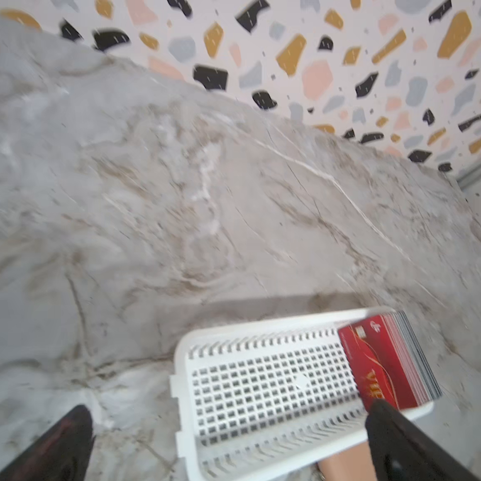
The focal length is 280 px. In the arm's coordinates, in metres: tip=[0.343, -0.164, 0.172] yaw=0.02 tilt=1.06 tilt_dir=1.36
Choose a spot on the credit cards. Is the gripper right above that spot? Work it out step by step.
Credit cards: pixel (384, 367)
Going straight down, the gripper lands at: (152, 431)
Error right in the picture ≈ 0.220 m
Error up in the picture ≈ 0.055 m
Picture right, in the arm's axes = (cos(yaw), sin(yaw)) = (cos(0.02), sin(0.02)) = (1.000, 0.020)
Picture up, in the arm's axes = (-sin(yaw), cos(yaw)) = (-0.020, 1.000)
Move = error right × picture right + error up × picture up = 0.220 × (1.000, 0.020) + 0.055 × (-0.020, 1.000) = (0.219, 0.059) m
New position = tip + move = (0.343, -0.164) + (0.219, 0.059) = (0.562, -0.105) m
Length of the move = √(0.219² + 0.059²) = 0.227 m
Lined up (within 0.02 m)? 0.227 ≥ 0.02, so no
